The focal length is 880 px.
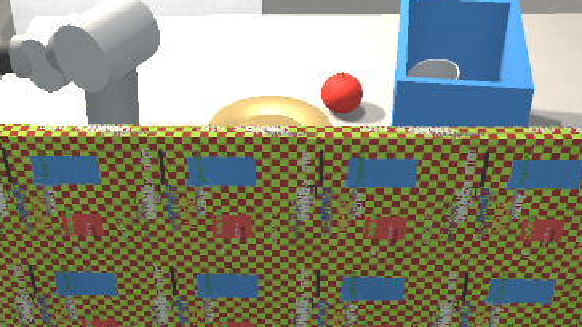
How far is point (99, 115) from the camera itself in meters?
1.057

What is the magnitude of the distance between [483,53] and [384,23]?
0.393 meters

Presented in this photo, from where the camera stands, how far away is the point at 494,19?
1579 millimetres

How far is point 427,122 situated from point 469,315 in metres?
0.454

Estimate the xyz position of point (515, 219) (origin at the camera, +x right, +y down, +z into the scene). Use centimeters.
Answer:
(22.6, 5.6, 91.0)

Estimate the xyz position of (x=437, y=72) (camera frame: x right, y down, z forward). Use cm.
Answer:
(25.4, -15.9, 155.8)

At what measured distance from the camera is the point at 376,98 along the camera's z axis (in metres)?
1.718

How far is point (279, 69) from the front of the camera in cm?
180.7

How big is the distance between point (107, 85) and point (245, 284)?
278mm

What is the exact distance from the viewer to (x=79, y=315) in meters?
1.000

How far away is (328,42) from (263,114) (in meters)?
0.317

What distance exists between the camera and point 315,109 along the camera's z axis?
5.444 feet

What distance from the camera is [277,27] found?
195.3 cm

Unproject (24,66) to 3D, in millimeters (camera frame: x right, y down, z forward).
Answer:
(-389, -143, 1266)

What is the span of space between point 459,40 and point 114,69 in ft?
2.648

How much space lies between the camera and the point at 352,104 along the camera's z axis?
5.376 feet

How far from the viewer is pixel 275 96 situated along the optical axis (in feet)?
5.560
